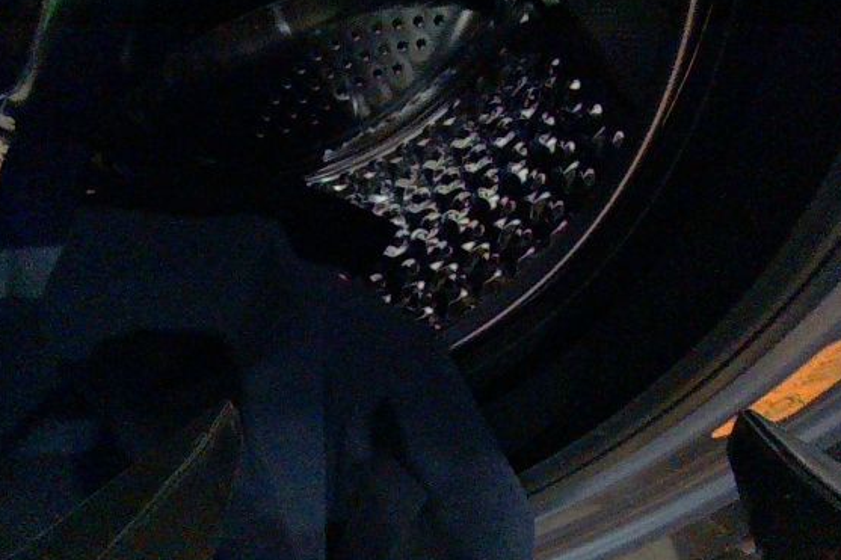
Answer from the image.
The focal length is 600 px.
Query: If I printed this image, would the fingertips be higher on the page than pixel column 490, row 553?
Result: Yes.
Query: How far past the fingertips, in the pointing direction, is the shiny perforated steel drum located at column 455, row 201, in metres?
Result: 0.419 m.
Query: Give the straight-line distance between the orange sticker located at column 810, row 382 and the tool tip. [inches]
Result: 7.1 in.
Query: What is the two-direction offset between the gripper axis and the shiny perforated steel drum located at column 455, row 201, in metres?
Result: 0.018 m to the right, 0.108 m down.
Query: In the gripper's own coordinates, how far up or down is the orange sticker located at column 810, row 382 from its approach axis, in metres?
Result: 0.066 m down.
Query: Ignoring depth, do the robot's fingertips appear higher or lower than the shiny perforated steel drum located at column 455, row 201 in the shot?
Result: Lower.
